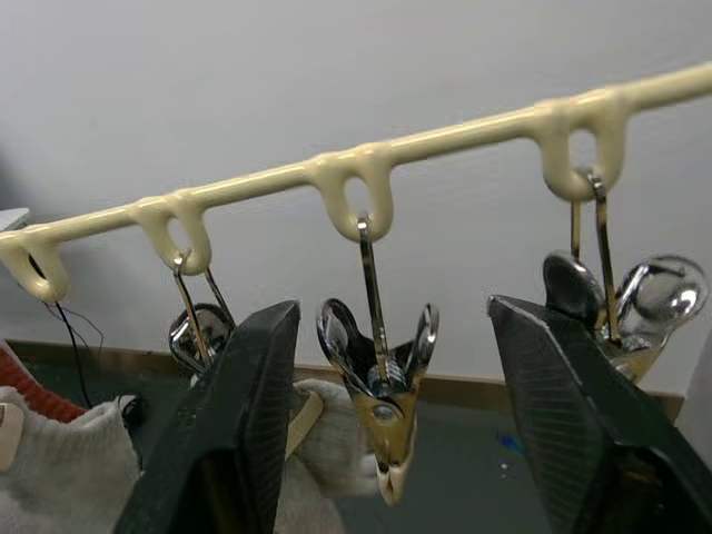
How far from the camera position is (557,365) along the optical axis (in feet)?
0.233

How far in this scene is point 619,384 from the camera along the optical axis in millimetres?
65

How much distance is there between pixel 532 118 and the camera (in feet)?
0.317

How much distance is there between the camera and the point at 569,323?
0.258 feet

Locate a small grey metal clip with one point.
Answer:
(378, 385)

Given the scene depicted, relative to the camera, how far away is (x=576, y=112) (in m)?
0.095

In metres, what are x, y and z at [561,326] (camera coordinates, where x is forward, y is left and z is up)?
(0.078, -0.037, -0.011)

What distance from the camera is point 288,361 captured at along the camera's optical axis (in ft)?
0.294

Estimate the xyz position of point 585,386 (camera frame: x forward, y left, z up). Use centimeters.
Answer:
(6.5, -3.4, -1.8)

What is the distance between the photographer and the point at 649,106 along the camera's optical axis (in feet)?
0.323

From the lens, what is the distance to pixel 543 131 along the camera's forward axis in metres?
0.096
